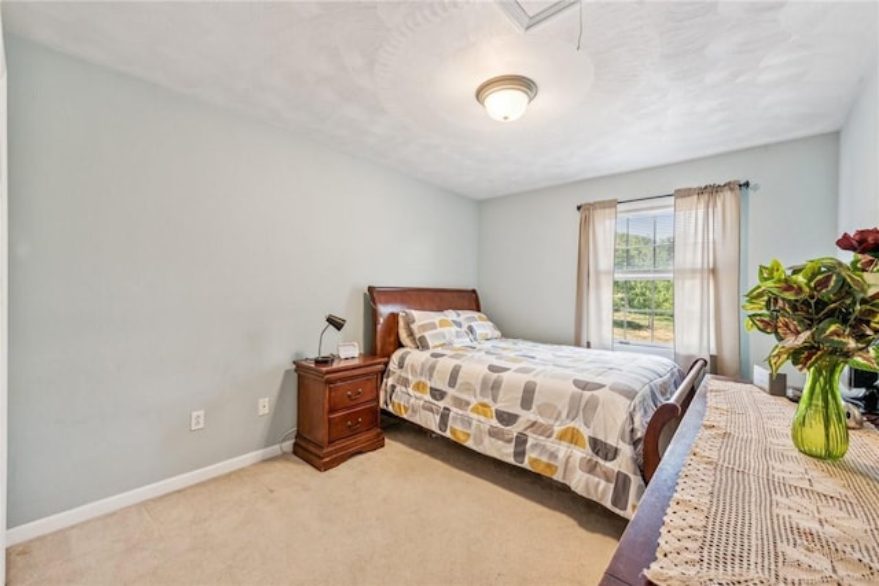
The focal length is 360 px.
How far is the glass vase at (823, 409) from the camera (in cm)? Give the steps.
Endpoints: (822, 360), (822, 459)
Physical size ≈ 26.9 cm
Size in the image = 459 - 360 = 99 px
Depth = focal length * physical size / size in the image = 360 * 26.9 / 99 = 97.8 cm
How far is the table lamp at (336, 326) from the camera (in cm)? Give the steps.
Endpoints: (337, 315), (319, 363)
Physical size ≈ 37.6 cm
Size in the image = sqrt((337 - 319)^2 + (363 - 315)^2) = 51 px
Depth = focal length * physical size / size in the image = 360 * 37.6 / 51 = 265.4 cm
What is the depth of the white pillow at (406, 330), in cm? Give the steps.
Endpoints: (399, 312), (413, 348)
Physical size ≈ 34.6 cm
Size in the image = sqrt((413 - 399)^2 + (348 - 312)^2) = 39 px
Depth = focal length * physical size / size in the image = 360 * 34.6 / 39 = 319.4 cm
